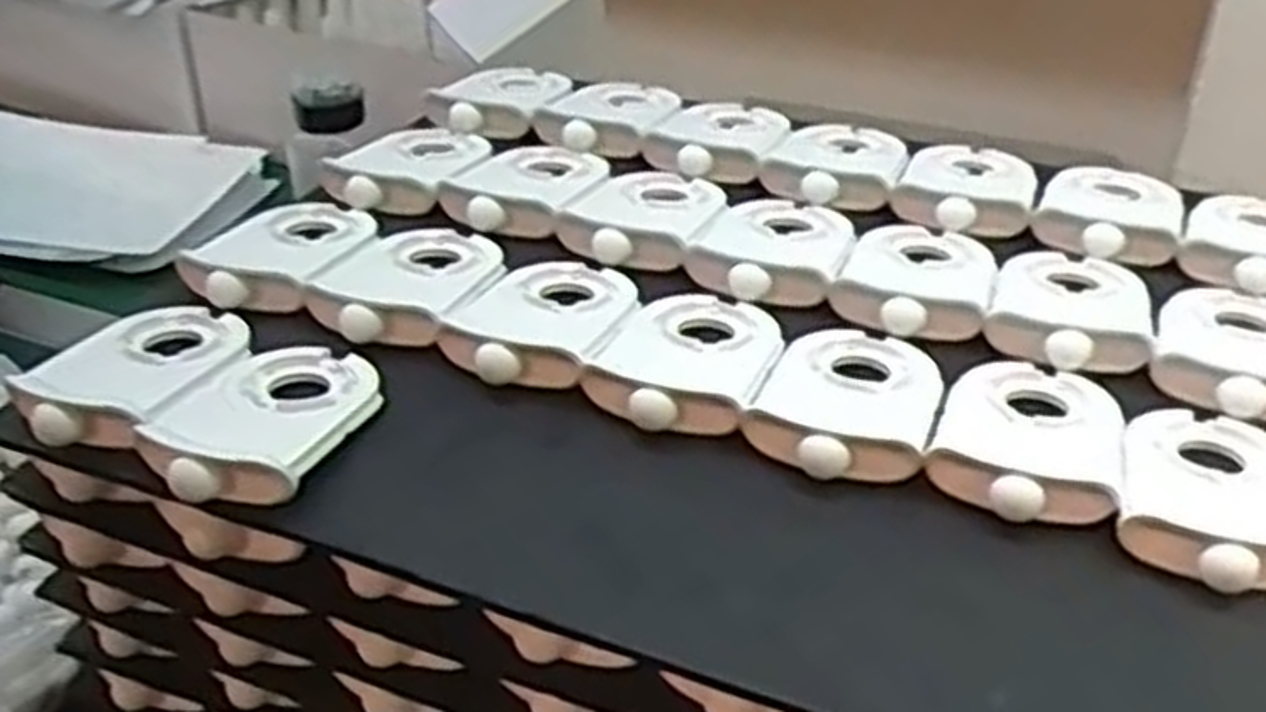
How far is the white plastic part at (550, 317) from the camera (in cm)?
49.0
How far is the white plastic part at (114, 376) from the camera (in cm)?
45.2
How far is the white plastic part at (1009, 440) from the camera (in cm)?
43.7
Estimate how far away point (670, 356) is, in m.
0.466
